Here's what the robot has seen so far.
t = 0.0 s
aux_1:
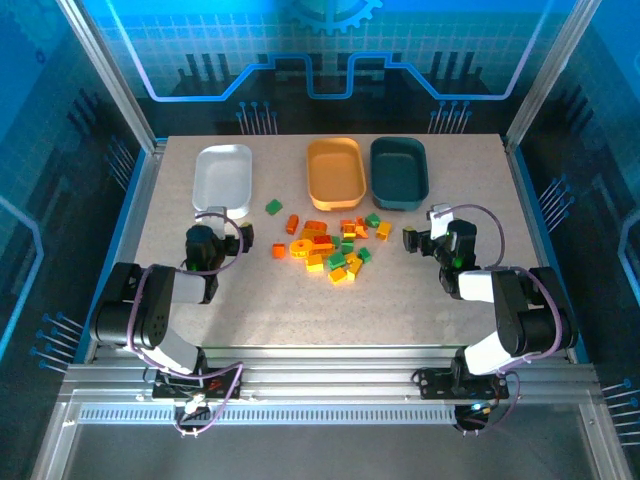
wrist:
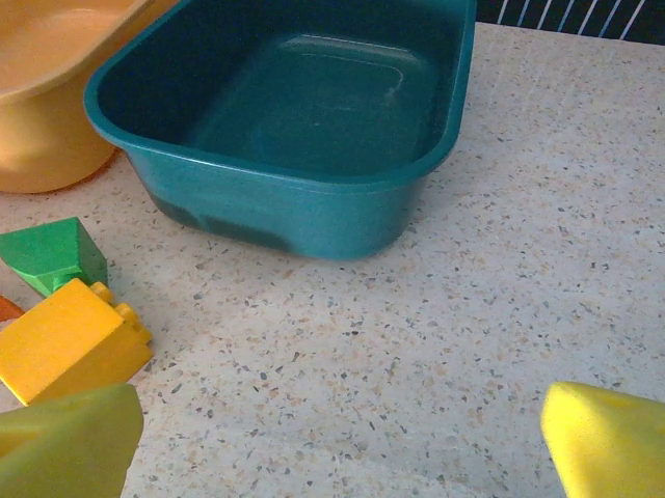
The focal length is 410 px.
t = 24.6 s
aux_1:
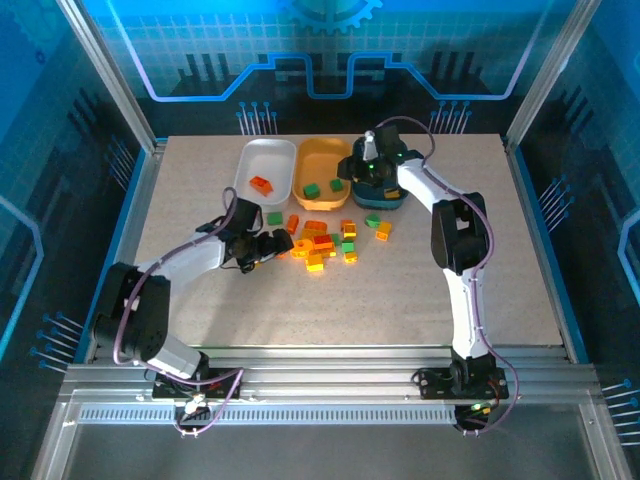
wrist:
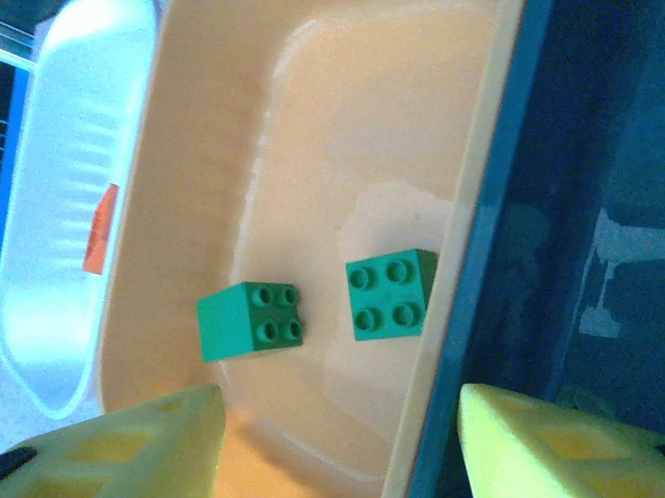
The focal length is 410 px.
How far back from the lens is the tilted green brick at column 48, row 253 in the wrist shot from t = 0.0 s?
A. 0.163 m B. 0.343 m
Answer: A
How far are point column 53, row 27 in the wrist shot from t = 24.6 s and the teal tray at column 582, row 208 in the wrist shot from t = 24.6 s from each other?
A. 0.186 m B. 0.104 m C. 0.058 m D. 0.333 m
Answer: D
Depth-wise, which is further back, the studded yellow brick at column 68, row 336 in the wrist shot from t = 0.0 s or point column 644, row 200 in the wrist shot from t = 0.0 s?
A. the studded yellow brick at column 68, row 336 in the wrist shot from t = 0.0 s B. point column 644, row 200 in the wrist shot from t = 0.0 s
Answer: B
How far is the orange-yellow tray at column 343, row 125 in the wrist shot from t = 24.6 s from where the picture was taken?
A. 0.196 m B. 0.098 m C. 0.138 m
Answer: A
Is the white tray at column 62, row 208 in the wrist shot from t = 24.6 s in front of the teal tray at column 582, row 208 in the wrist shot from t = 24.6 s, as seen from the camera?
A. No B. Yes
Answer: A
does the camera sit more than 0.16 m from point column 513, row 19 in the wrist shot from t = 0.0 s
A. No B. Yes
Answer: B
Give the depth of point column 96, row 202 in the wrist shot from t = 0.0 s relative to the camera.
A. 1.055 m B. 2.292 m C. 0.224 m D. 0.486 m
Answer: C
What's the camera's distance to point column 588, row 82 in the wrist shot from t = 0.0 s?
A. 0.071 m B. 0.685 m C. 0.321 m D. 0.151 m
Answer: C
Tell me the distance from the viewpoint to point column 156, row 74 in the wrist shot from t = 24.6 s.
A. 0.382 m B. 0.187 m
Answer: B
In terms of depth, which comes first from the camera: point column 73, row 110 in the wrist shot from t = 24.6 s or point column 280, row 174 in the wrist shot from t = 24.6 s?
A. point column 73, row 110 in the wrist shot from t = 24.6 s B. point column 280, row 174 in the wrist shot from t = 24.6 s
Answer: B
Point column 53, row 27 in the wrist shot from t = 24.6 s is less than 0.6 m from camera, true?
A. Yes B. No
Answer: A
